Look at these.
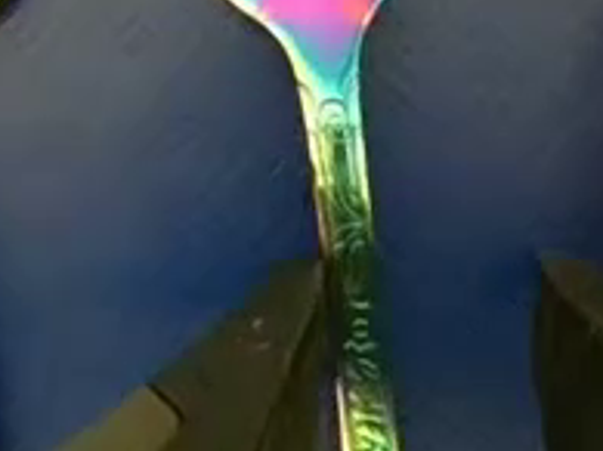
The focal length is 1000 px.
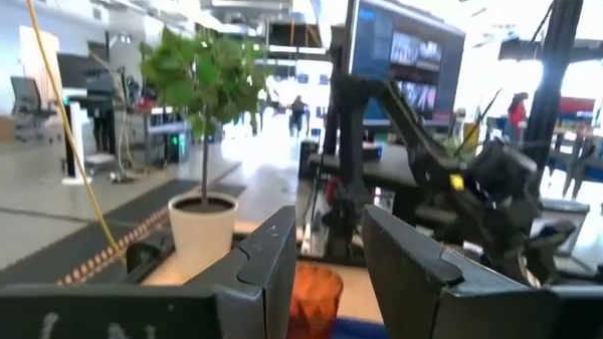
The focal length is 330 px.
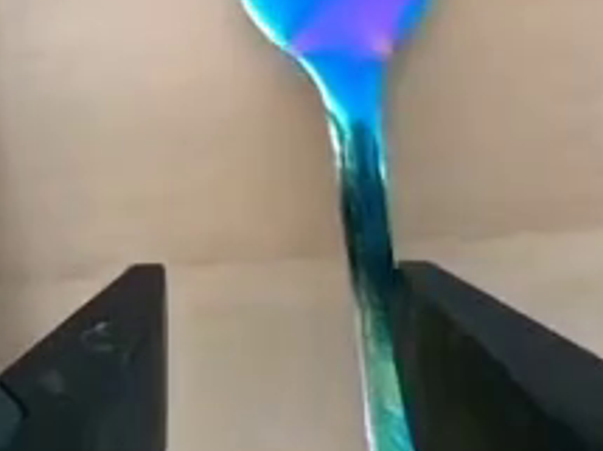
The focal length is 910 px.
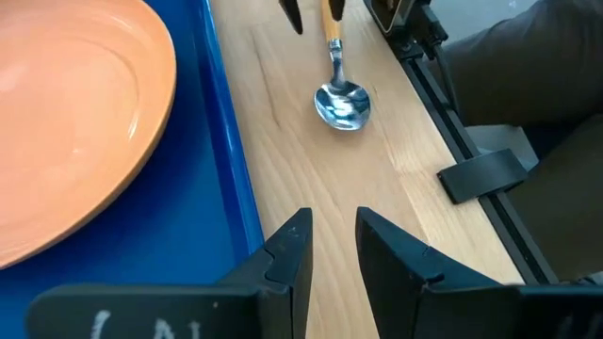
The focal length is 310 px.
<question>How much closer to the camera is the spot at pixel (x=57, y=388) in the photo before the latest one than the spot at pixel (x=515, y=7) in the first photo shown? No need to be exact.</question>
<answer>0.04 m</answer>
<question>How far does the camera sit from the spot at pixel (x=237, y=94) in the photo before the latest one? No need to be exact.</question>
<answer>0.14 m</answer>
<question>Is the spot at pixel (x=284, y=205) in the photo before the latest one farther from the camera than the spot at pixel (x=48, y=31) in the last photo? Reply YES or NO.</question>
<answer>NO</answer>
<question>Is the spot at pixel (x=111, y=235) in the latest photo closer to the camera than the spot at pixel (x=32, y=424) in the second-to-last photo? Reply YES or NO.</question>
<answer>NO</answer>
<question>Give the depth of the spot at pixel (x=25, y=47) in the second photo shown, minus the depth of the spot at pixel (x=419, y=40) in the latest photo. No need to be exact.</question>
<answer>4.98 m</answer>
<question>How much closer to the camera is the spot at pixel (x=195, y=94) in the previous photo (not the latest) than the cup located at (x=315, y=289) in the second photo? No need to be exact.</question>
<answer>0.32 m</answer>
